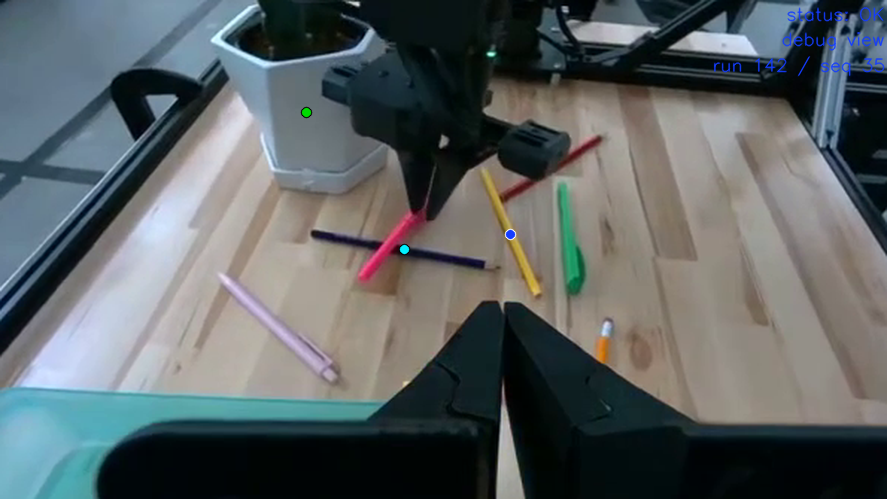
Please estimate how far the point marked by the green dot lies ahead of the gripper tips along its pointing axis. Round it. around 0.33 metres
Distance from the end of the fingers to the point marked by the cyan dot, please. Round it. around 0.33 metres
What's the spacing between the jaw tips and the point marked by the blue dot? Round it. around 0.34 metres
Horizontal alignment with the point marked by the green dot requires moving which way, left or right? left
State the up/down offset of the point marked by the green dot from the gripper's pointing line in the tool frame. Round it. 0.02 metres up
